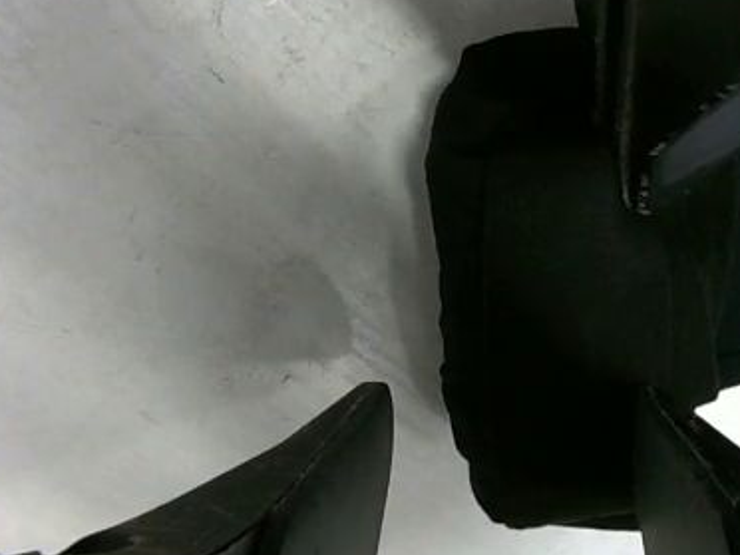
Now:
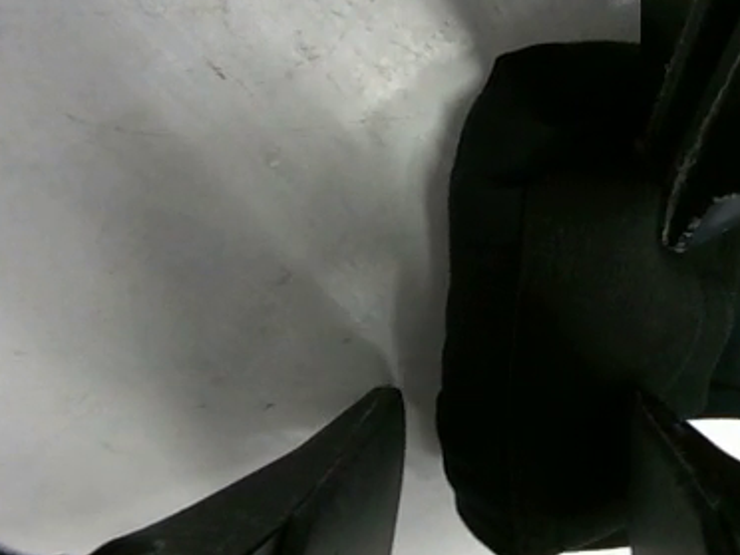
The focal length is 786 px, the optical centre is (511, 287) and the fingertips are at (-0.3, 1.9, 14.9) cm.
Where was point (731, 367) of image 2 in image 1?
[732, 331]
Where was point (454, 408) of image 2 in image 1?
[457, 378]
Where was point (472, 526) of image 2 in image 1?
[481, 498]
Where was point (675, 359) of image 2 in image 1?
[650, 312]
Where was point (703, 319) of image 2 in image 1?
[671, 275]
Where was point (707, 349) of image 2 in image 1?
[685, 310]
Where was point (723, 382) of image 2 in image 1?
[729, 350]
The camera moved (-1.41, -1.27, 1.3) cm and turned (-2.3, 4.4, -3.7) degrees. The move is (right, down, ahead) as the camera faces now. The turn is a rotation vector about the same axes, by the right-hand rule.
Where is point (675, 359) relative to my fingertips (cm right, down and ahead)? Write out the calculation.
Match in image 1: (650, 312)
Lens distortion: small
With the camera's turn undone = (650, 312) rotated by (2.3, -4.4, 3.7) degrees = (588, 287)
Disparity in x = 588 - 675 = -87 px
Pixels from centre = 588 - 511 = 77 px
Depth = (focal length * move right - pixels from centre * move ahead) / disparity = (786 * (-1.41) - 77 * 1.3) / (-87) = (-1108.26 - 100.1) / (-87) = -1208.36 / (-87) = 13.9 cm
Right of the camera = (x - centre x) * depth / focal length = (675 - 511) * 13.9 / 786 = 2.9 cm
Down from the camera = (y - centre y) * depth / focal length = (359 - 287) * 13.9 / 786 = 1.3 cm
From the fingertips = (right, down, depth) - fingertips = (2.9, 1.3, 13.9) - (-0.3, 1.9, 14.9) = (3.2, -0.6, -1.0) cm
Between the fingers? maybe
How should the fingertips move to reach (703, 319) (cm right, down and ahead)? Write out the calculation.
Match in image 1: (671, 275)
Lens distortion: small
With the camera's turn undone = (671, 275) rotated by (2.3, -4.4, 3.7) degrees = (611, 252)
Disparity in x = 611 - 703 = -92 px
Pixels from centre = 611 - 511 = 100 px
Depth = (focal length * move right - pixels from centre * move ahead) / disparity = (786 * (-1.41) - 100 * 1.3) / (-92) = (-1108.26 - 130) / (-92) = -1238.26 / (-92) = 13.5 cm
Right of the camera = (x - centre x) * depth / focal length = (703 - 511) * 13.5 / 786 = 3.3 cm
Down from the camera = (y - centre y) * depth / focal length = (319 - 287) * 13.5 / 786 = 0.5 cm
From the fingertips = (right, down, depth) - fingertips = (3.3, 0.5, 13.5) - (-0.3, 1.9, 14.9) = (3.6, -1.4, -1.4) cm
Between the fingers? no
